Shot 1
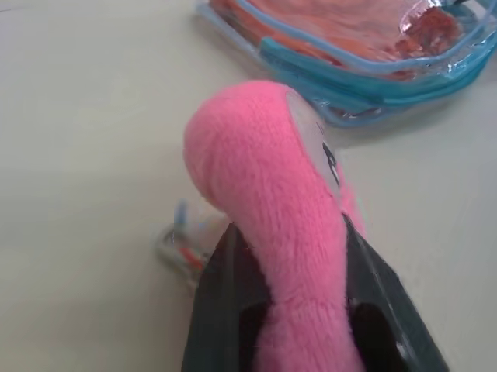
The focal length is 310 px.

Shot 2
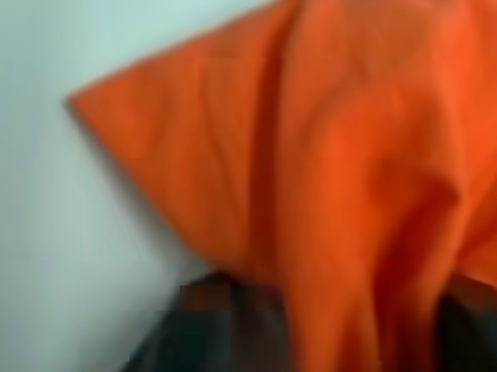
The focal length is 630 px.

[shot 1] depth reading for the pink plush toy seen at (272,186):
2.4 inches.
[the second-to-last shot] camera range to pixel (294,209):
2.3 inches.
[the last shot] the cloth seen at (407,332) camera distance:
3.2 inches.
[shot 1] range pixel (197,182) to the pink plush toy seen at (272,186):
0.9 inches.
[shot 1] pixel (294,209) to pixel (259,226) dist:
0.3 inches.
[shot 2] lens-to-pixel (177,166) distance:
3.6 inches.
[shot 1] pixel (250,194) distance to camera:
2.5 inches.
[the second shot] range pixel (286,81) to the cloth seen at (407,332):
1.5 inches.
